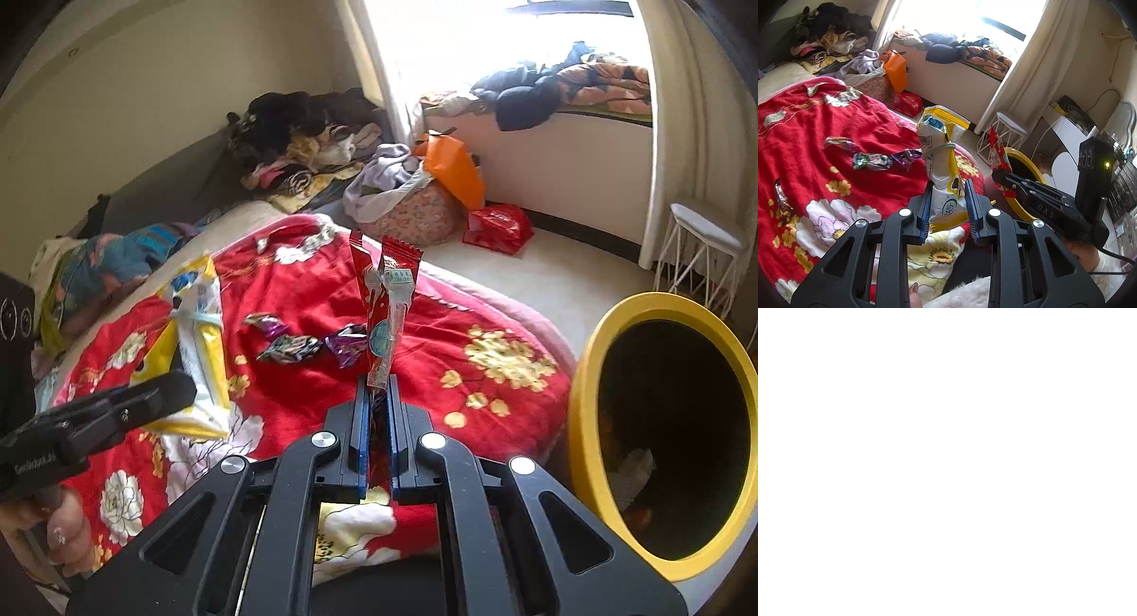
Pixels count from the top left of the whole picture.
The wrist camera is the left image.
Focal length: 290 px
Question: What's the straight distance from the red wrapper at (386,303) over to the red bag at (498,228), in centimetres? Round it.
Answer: 136 centimetres

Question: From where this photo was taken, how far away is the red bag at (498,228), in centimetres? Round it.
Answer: 128 centimetres

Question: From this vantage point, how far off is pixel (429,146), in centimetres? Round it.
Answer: 126 centimetres

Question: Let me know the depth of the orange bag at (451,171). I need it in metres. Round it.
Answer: 1.29 metres

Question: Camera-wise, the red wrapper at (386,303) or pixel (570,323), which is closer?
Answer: The red wrapper at (386,303)

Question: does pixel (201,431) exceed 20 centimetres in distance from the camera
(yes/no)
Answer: No

